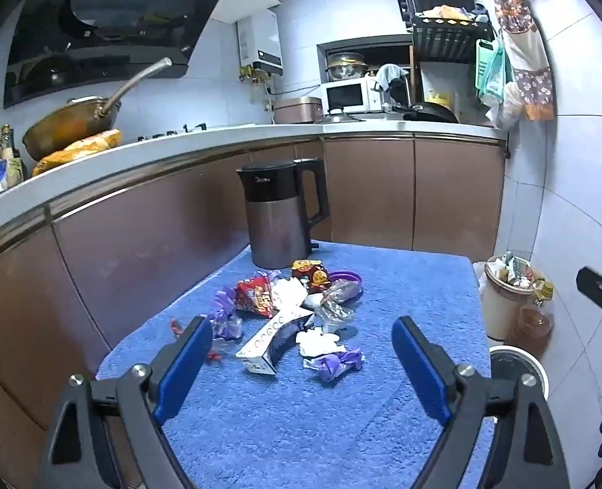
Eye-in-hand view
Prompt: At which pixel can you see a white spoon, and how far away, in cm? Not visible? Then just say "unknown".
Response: unknown

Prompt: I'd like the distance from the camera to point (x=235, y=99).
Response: 136.7 centimetres.

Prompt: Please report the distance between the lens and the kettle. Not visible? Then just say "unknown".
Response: 55.9 centimetres.

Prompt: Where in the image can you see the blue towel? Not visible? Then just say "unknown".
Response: (x=408, y=284)

